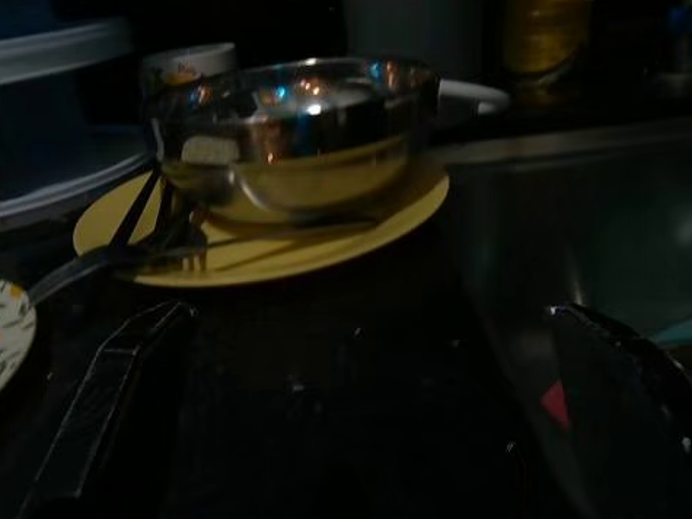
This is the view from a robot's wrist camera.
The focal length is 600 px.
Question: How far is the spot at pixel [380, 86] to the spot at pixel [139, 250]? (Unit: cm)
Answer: About 17.4cm apart.

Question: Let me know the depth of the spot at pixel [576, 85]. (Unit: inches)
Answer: The camera is 21.5in from the spot at pixel [576, 85].

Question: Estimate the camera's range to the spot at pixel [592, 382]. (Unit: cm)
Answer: About 9.3cm.

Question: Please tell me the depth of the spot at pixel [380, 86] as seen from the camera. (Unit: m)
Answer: It's about 0.362m away.

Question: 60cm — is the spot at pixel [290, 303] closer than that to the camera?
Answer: yes

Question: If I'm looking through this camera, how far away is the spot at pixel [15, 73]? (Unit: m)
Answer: That's 0.374m.

